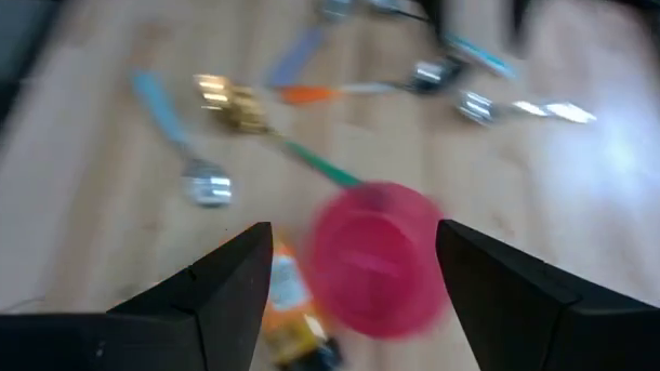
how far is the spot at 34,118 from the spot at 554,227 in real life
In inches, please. Somewhere around 19.4 in.
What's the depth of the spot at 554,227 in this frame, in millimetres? Roughly 351 mm.
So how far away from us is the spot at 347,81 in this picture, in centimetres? Estimated at 37.4 cm.
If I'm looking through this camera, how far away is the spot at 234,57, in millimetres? 361 mm from the camera.
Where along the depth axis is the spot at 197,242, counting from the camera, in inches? 11.3 in.
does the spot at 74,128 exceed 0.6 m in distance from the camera no
